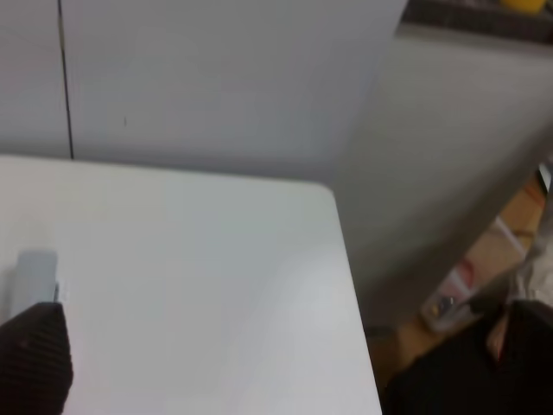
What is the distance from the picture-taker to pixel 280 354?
0.598 meters

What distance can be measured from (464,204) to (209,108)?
625mm

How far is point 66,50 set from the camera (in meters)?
0.629

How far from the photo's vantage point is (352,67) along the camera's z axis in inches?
27.87

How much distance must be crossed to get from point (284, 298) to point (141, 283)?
0.574 ft

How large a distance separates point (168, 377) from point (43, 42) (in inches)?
16.18

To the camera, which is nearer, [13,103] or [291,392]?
[291,392]

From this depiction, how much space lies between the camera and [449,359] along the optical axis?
0.943 metres

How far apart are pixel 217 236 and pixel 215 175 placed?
0.389ft

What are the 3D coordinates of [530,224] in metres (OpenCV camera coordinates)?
(0.966, 0.051, 1.987)

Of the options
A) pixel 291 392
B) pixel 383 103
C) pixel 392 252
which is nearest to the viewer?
pixel 291 392

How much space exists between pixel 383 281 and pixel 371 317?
8.31 inches

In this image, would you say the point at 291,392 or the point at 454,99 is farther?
the point at 454,99

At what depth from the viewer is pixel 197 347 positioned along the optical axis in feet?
1.903

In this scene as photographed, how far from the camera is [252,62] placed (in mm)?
676

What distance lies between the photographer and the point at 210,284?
639mm

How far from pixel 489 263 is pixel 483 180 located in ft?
2.344

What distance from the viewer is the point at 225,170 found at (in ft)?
2.684

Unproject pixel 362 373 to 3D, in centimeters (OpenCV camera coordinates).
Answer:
(10.2, 18.8, 60.6)

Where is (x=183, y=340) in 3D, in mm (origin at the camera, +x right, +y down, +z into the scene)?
(-101, 144, 582)

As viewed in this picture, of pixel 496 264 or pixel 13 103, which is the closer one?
pixel 13 103

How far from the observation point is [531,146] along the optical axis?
0.976 meters

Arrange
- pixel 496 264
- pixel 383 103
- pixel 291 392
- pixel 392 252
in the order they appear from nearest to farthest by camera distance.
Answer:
1. pixel 291 392
2. pixel 383 103
3. pixel 392 252
4. pixel 496 264
